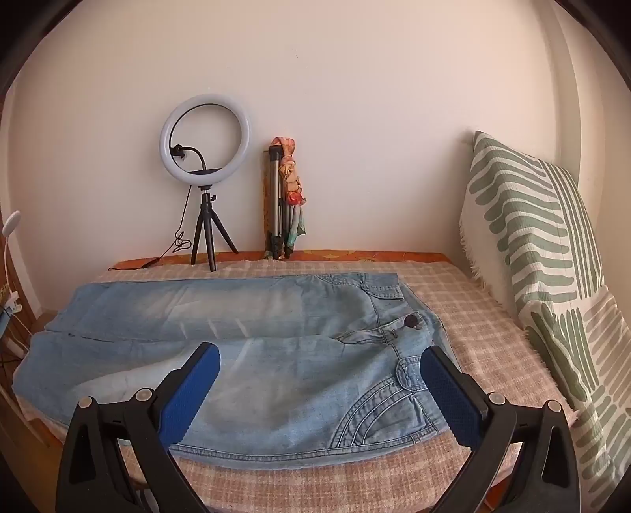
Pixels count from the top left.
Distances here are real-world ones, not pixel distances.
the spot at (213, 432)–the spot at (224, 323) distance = 8 inches
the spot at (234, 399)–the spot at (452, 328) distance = 15 inches
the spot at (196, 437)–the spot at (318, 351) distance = 8 inches
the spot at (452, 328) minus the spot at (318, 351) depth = 2 inches
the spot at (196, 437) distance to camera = 8 inches
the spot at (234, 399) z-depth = 11 inches
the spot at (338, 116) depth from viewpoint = 21 inches
